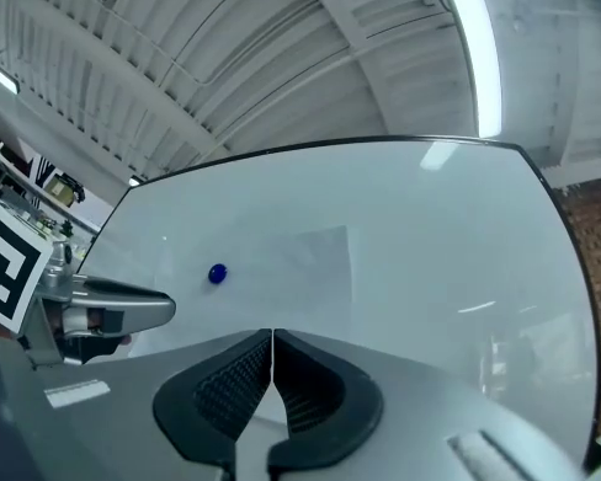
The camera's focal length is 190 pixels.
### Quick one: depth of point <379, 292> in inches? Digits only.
7.4

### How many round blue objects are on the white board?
Just one

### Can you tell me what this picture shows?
A wide-angle view past a gripper's dark fingertips shows a shiny white board with a small round blue object on it, another gripper at the left, and a white industrial ceiling above.

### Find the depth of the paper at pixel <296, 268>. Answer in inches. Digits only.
8.7

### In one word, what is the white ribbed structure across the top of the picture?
Ceiling

